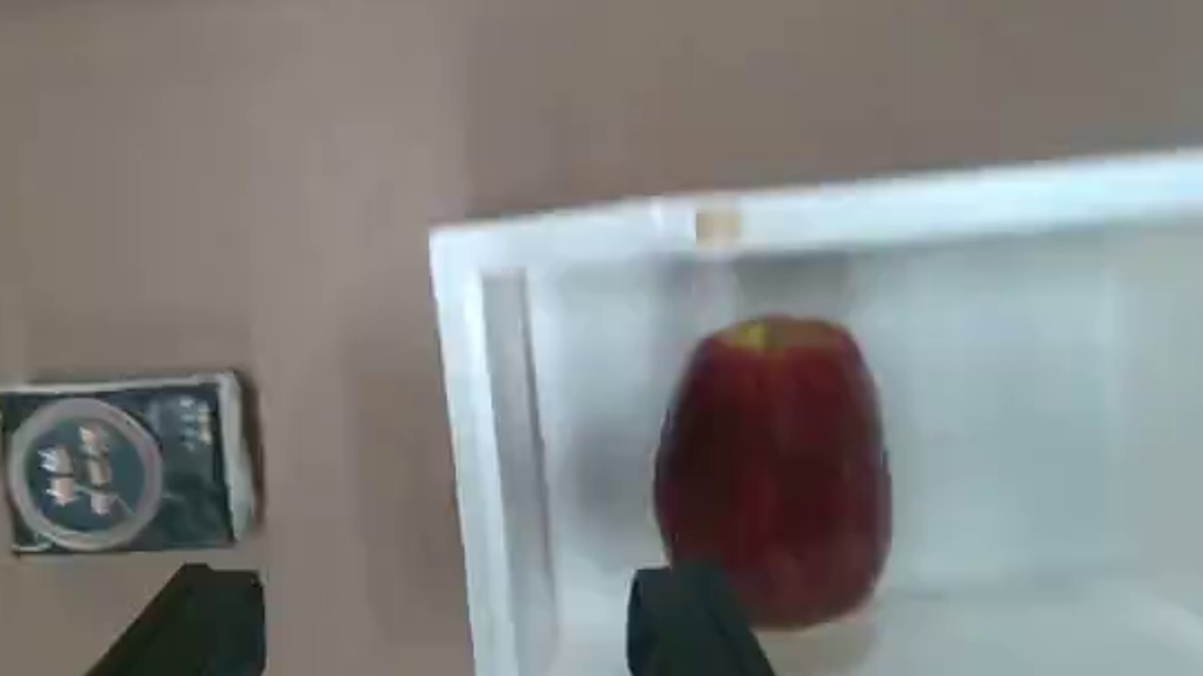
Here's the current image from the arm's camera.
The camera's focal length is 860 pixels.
<question>Does the red apple come in wider than 20 centimetres?
A. Yes
B. No</question>
<answer>B</answer>
<question>relative to the red apple, is the white box at pixel (1026, 307) left or right in the picture?
A. left
B. right</question>
<answer>B</answer>
<question>In the image, to move the white box at pixel (1026, 307) to the red apple, is the direction down or up?
A. down
B. up</question>
<answer>A</answer>
